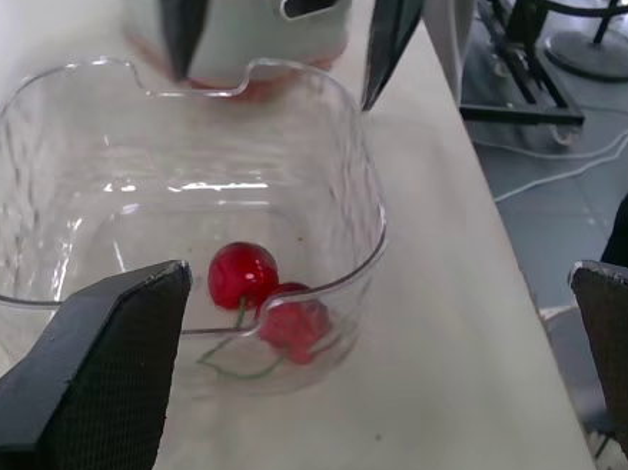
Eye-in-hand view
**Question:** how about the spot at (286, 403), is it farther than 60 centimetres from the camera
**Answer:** no

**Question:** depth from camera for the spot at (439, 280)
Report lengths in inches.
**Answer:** I'd estimate 11.1 inches.

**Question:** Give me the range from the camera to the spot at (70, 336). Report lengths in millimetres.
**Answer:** It's roughly 68 millimetres from the lens.

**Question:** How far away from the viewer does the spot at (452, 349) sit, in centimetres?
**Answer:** About 25.2 centimetres.

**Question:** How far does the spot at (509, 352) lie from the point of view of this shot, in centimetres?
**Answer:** Approximately 25.4 centimetres.

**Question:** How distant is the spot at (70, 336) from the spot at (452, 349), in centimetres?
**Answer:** About 20.9 centimetres, straight-line.

